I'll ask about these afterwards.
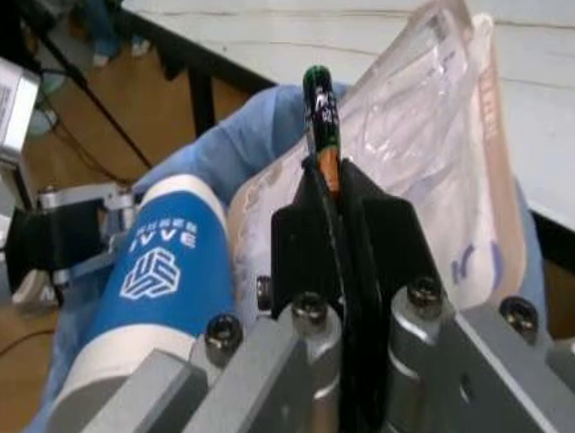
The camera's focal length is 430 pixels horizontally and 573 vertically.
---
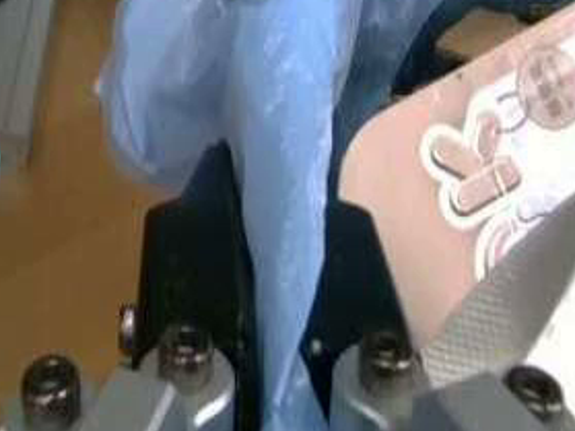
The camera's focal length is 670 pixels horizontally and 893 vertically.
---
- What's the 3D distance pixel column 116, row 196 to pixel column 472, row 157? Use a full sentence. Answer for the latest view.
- Taking depth into account, pixel column 116, row 196 and pixel column 472, row 157 are 70.2 cm apart.
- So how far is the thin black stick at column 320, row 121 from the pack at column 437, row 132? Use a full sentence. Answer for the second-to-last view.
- In the real scene, the thin black stick at column 320, row 121 and the pack at column 437, row 132 are separated by 6.4 cm, point to point.
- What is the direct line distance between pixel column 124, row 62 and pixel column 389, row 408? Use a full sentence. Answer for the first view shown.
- In the real scene, pixel column 124, row 62 and pixel column 389, row 408 are separated by 288.0 cm, point to point.
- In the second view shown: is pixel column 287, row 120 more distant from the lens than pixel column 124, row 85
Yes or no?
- No
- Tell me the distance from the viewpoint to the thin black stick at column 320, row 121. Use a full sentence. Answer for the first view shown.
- From where the picture was taken, the thin black stick at column 320, row 121 is about 14.5 cm away.
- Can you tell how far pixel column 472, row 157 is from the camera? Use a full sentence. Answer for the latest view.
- Pixel column 472, row 157 has a depth from the camera of 13.3 cm.
